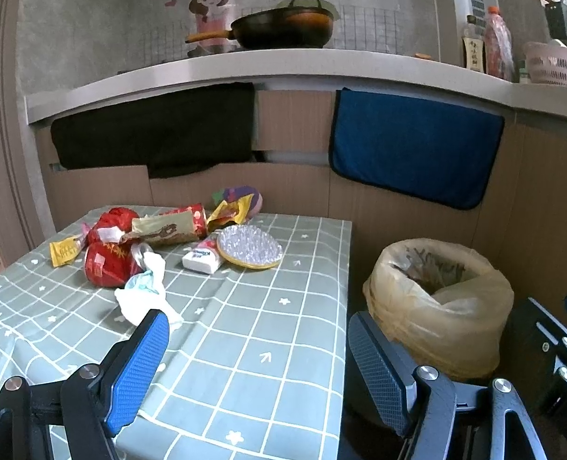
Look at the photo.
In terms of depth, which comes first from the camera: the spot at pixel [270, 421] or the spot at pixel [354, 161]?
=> the spot at pixel [270, 421]
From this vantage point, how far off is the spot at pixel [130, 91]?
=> 554 millimeters
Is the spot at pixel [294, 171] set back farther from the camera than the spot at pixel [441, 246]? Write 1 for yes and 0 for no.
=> 1
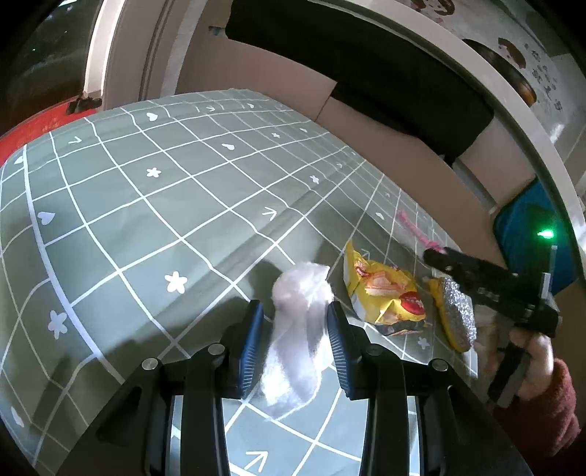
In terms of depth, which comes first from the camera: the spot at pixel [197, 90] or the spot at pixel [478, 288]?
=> the spot at pixel [478, 288]
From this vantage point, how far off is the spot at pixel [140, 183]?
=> 141 millimeters
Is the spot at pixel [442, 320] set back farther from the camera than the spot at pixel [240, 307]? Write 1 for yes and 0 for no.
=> 1
